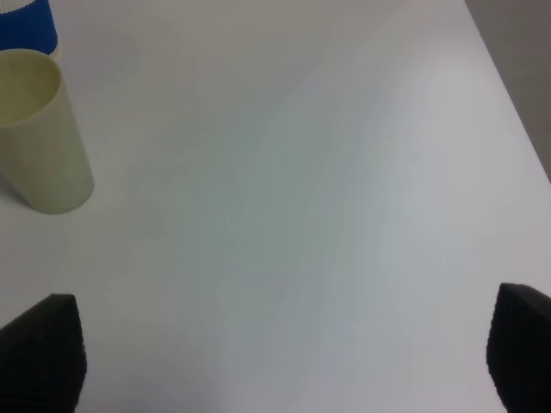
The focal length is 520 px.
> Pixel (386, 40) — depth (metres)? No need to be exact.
0.55m
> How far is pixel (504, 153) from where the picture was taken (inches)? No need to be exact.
18in
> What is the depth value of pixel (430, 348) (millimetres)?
340mm
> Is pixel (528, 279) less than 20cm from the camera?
No
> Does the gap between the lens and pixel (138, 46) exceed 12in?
Yes
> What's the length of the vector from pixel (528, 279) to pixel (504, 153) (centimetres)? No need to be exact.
13cm
